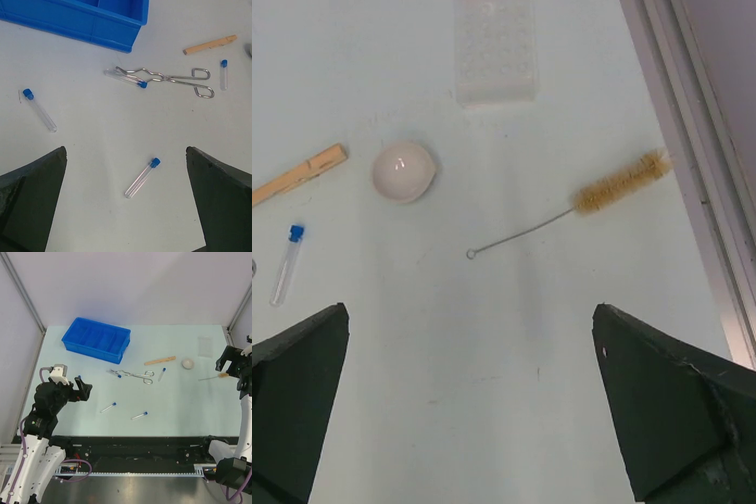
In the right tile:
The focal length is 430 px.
The forward offset of the metal frame rail seen at (712, 185) from the gripper's fingertips along the tool axis is 22.5 cm.
The lateral shift required before the jaws line up with the metal frame rail seen at (712, 185) is 22.6 cm right.
